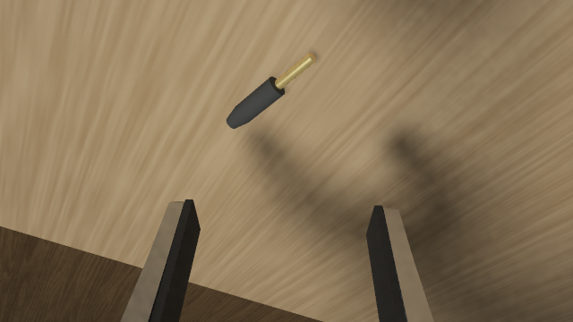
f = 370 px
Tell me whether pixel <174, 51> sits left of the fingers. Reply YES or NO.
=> YES
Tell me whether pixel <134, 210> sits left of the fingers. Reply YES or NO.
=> YES
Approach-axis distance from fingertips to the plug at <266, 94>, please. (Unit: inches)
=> About 2.1 inches, forward only.
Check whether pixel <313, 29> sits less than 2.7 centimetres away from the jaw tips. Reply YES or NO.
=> NO
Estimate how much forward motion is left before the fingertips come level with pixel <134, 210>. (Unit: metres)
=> Estimated 0.062 metres.
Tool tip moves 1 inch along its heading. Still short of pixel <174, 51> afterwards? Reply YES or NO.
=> YES
